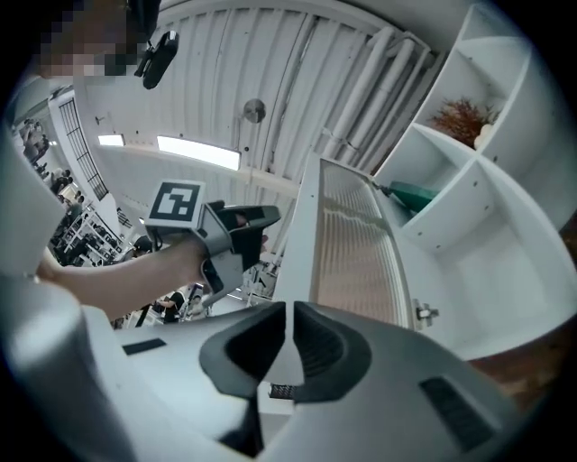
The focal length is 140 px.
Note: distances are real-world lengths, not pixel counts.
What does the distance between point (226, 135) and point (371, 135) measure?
1540 millimetres

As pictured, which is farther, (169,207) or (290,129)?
(290,129)

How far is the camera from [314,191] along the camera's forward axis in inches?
12.35

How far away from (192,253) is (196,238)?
2.8 cm

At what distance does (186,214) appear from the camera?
0.418 feet

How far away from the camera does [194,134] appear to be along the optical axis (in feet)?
4.525

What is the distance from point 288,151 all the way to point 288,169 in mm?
236

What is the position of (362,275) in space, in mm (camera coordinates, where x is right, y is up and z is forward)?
(126, -71, 206)

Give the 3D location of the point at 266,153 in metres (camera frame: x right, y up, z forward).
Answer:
(-0.253, 0.945, 1.483)

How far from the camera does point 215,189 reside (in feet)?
6.818

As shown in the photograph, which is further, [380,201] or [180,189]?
[380,201]

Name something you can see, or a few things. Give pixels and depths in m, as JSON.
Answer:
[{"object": "door", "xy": [347, 244], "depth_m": 0.239}]

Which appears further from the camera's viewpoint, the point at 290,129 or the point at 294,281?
the point at 290,129

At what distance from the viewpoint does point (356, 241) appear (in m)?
0.250

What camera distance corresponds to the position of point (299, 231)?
0.748 ft

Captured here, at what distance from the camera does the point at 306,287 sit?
0.172 meters

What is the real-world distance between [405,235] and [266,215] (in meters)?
0.380

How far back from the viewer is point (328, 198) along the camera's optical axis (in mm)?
312
